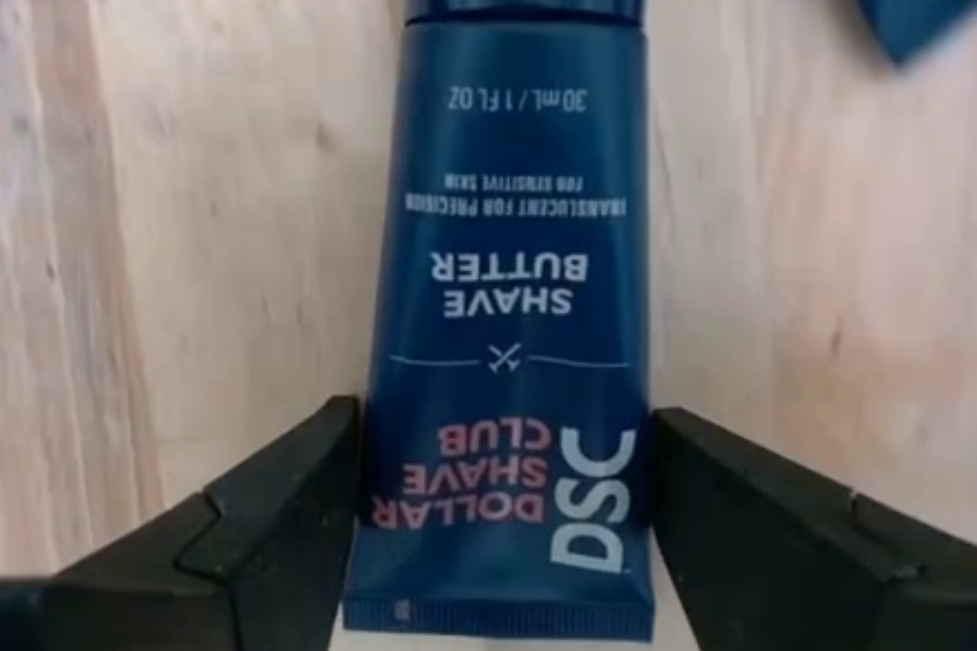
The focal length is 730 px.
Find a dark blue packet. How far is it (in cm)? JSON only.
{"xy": [506, 388], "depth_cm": 9.0}
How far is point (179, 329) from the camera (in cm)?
11.9
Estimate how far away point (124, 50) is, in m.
0.110
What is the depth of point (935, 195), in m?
0.103
